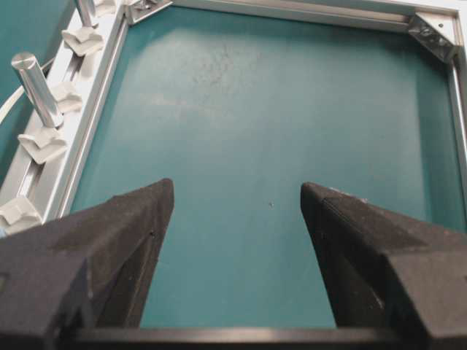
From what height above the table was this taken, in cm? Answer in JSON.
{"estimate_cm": 26}
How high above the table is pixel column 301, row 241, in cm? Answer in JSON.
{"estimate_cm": 0}
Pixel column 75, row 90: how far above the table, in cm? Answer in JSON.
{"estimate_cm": 3}
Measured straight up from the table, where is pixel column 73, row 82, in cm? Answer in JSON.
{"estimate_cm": 3}
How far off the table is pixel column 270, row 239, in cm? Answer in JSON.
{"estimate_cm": 0}
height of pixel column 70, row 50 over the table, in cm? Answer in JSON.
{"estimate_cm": 3}
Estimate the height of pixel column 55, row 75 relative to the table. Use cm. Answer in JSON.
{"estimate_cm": 3}
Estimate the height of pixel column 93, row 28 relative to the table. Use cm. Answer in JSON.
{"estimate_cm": 3}
